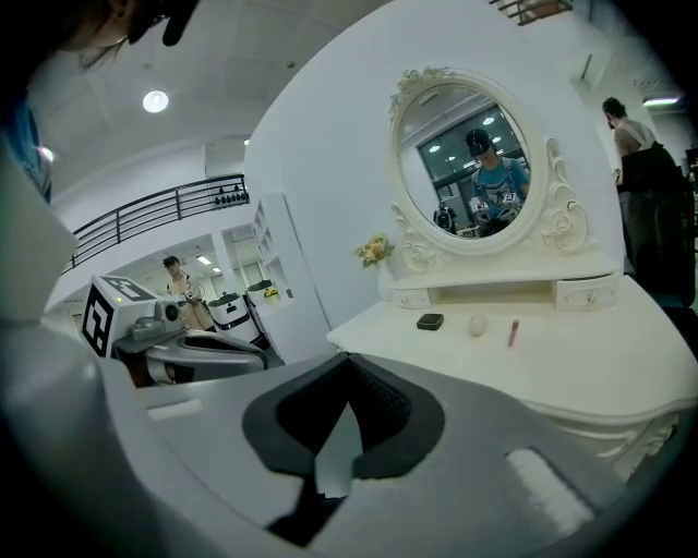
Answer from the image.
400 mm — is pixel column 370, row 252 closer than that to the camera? No.
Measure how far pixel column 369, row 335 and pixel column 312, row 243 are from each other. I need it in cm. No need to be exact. About 108 cm apart.
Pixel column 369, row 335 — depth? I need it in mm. Pixel column 369, row 335 sits about 531 mm away.
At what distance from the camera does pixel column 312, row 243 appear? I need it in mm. Estimated at 1422 mm.
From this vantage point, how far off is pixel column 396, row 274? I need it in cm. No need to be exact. It's 80 cm away.
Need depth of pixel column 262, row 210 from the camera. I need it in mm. Around 1537 mm.
